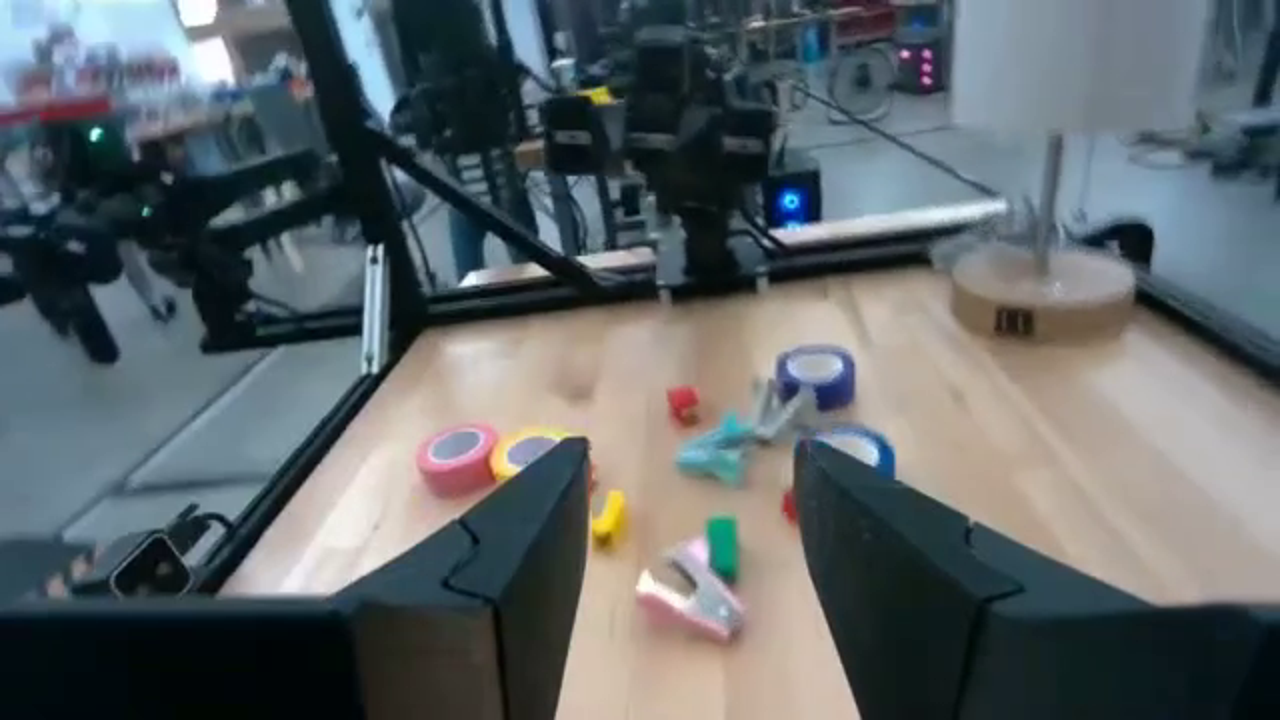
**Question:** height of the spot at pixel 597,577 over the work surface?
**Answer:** 0.0 cm

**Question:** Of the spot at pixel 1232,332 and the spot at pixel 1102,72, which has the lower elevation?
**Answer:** the spot at pixel 1232,332

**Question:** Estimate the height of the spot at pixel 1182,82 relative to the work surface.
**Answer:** 18.9 cm

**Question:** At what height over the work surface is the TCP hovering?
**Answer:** 21.4 cm

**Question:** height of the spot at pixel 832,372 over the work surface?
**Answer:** 2.4 cm

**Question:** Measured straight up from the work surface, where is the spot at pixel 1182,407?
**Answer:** 0.0 cm

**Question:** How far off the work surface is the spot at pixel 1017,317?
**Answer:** 2.0 cm

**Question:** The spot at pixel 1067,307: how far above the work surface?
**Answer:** 3.0 cm

